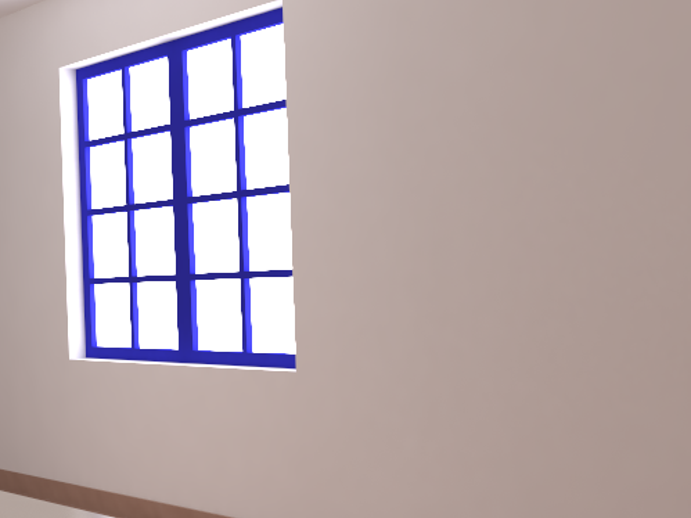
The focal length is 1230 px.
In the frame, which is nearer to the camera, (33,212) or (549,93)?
(549,93)

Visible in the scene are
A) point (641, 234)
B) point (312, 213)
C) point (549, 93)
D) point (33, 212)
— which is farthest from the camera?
point (33, 212)

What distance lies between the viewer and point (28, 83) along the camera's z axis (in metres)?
6.20

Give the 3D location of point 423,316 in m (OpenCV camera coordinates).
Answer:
(0.26, 0.20, 4.20)

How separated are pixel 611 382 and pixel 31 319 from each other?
352cm

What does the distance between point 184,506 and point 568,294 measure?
2240 millimetres

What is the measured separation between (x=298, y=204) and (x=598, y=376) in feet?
4.80

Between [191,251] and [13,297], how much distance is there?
149cm

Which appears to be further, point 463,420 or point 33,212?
point 33,212

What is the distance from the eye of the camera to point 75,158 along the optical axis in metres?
6.01

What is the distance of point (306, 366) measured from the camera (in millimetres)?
4648

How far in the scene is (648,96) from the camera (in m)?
3.54

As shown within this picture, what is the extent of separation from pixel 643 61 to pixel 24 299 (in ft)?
12.4

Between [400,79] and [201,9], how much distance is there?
4.03ft

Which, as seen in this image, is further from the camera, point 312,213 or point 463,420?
point 312,213

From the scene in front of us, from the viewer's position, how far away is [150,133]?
18.3 feet

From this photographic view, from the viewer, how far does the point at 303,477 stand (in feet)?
15.3

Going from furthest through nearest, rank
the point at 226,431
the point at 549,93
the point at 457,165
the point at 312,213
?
1. the point at 226,431
2. the point at 312,213
3. the point at 457,165
4. the point at 549,93

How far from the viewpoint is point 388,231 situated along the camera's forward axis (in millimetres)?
4312

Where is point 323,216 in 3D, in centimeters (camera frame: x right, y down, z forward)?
(-8, -16, 456)

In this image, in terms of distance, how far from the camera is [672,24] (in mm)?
3477

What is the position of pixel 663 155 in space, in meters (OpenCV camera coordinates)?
(0.89, -0.29, 3.50)

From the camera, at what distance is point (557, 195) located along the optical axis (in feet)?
12.4
